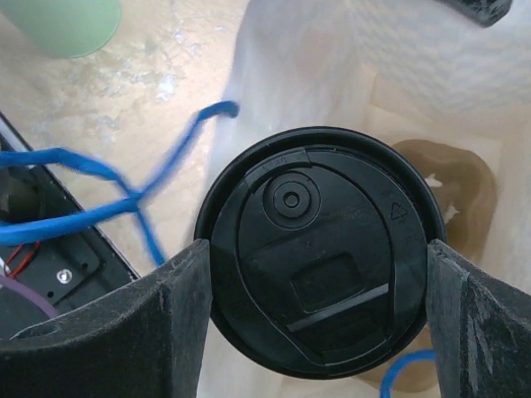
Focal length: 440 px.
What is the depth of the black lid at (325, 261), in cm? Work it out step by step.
Physical size ≈ 8.0 cm
Edges: (298, 129), (349, 374)
Size in the image = √((349 − 298)² + (374 − 129)²) = 250 px
Depth = focal length × physical size ÷ size in the image = 440 × 8.0 ÷ 250 = 14.1 cm
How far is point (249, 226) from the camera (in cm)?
14.2
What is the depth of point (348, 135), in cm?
14.3
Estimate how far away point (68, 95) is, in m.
0.48
